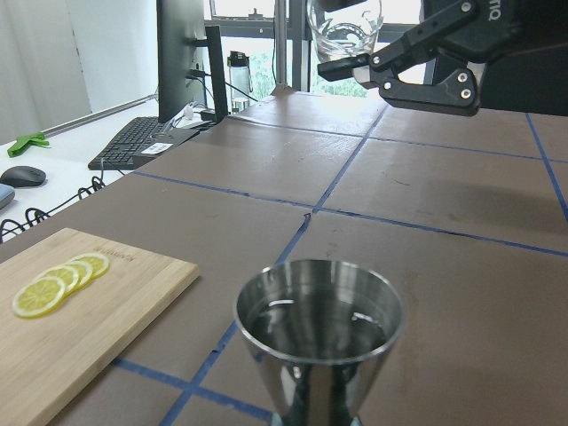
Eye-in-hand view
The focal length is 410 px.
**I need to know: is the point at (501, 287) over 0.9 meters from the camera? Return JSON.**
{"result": false}

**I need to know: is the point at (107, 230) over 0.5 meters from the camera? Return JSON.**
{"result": true}

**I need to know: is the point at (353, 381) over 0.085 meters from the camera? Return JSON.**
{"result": true}

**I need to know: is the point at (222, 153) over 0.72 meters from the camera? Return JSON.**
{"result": true}

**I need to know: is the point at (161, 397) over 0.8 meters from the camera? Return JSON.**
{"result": false}

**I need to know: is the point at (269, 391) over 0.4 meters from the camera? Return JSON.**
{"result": false}

